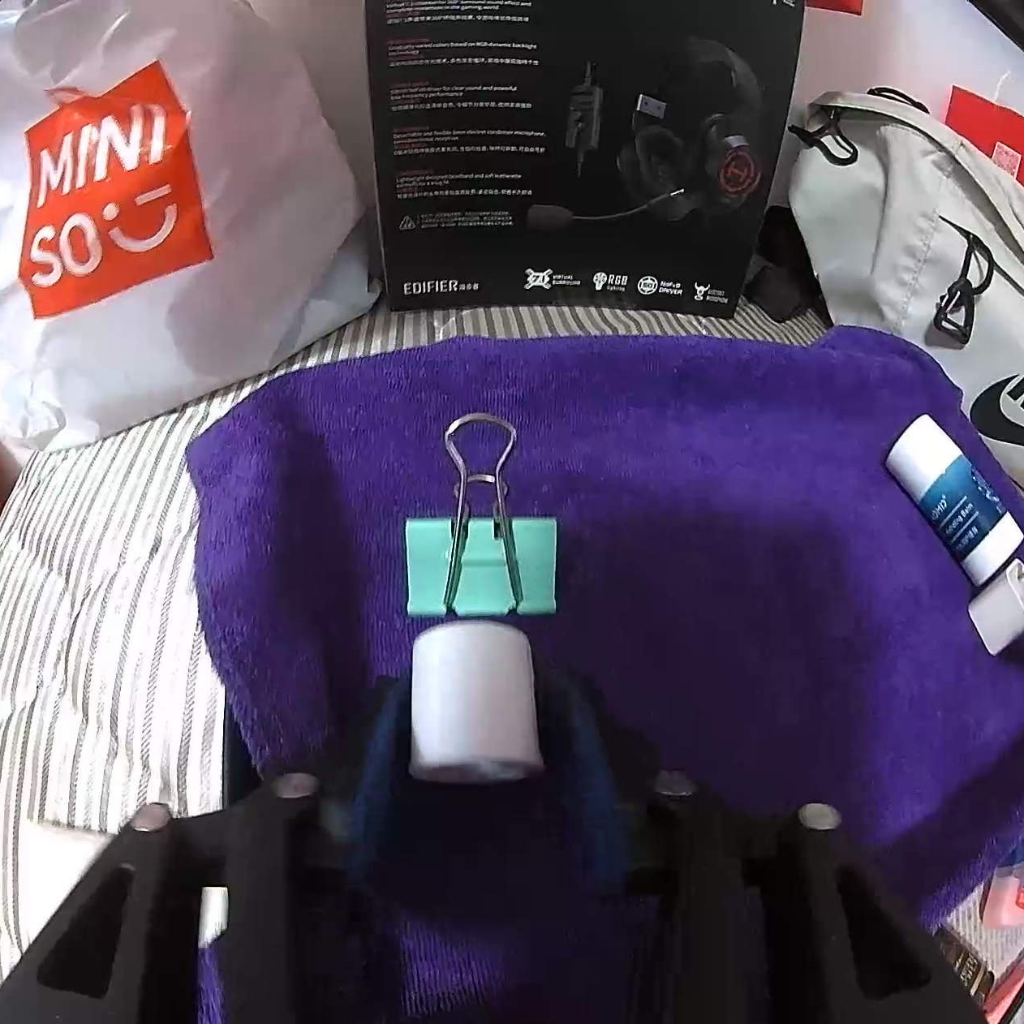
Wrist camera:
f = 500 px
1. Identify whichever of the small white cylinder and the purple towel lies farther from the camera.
The purple towel
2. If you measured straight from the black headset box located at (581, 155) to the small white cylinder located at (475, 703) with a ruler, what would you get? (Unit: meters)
0.239 metres
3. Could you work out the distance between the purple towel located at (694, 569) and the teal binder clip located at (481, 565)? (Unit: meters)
0.070 metres
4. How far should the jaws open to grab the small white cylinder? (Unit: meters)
0.027 metres
